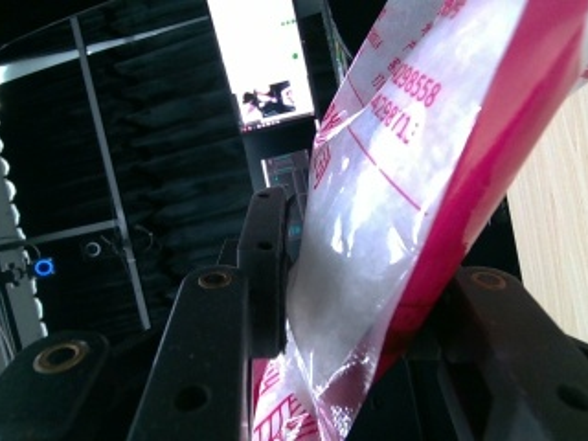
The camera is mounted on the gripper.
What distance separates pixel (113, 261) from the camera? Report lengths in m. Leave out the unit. 3.61
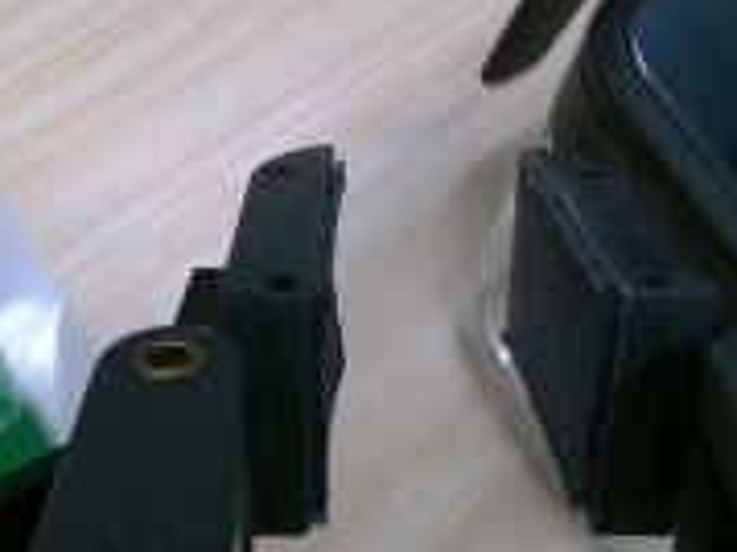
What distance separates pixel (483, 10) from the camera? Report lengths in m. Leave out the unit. 0.23
